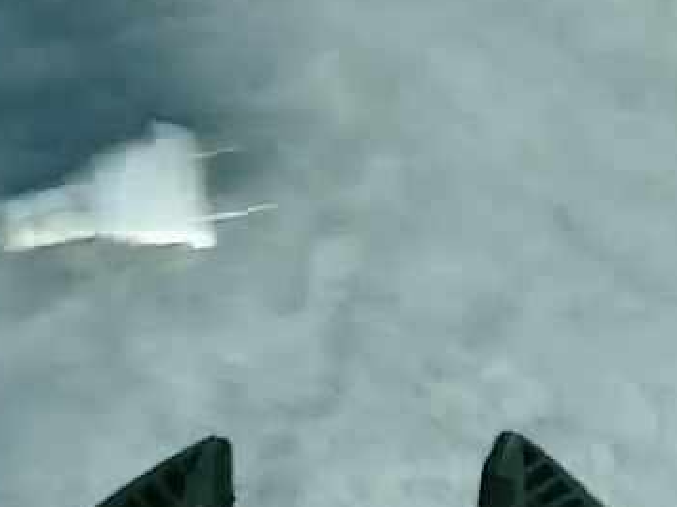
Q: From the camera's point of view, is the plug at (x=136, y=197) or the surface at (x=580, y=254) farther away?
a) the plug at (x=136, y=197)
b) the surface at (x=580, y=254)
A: b
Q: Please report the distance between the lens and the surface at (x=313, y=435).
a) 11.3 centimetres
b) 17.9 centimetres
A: b
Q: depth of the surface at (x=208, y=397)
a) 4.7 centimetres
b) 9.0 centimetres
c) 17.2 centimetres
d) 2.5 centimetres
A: c
